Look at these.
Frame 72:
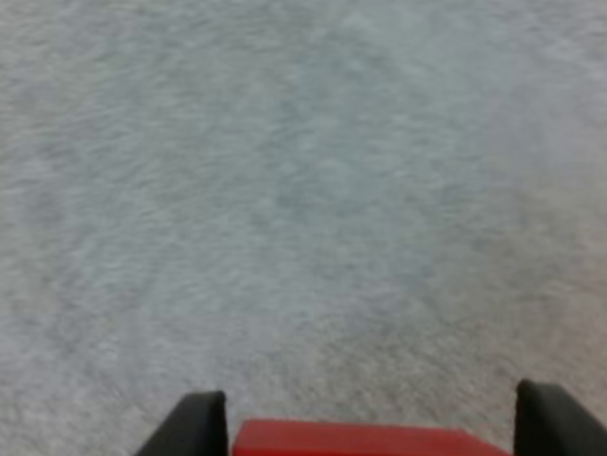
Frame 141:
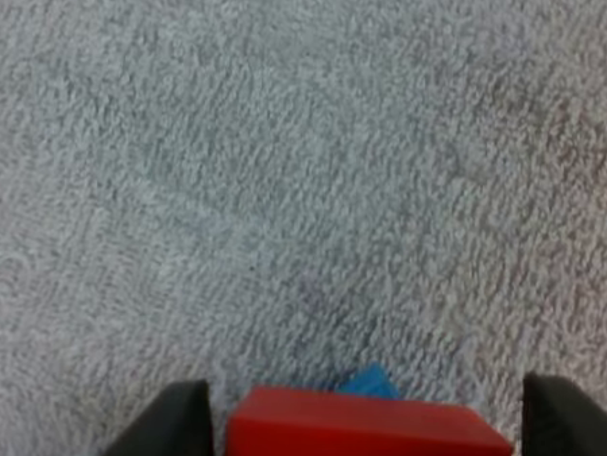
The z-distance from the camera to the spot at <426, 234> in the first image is 24.2 cm.
